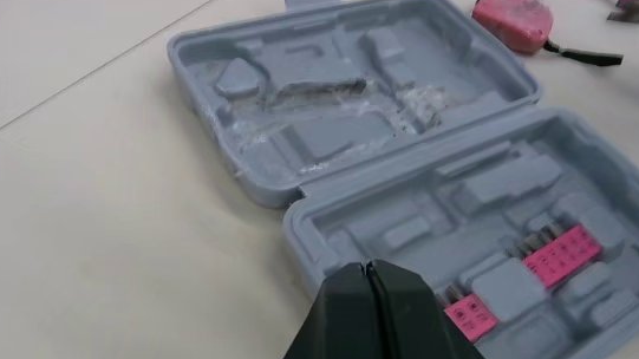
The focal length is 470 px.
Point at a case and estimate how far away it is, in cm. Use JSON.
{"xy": [380, 113], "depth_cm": 27.3}
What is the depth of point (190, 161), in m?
0.24
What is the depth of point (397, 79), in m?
0.29
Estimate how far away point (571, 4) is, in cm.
40.8
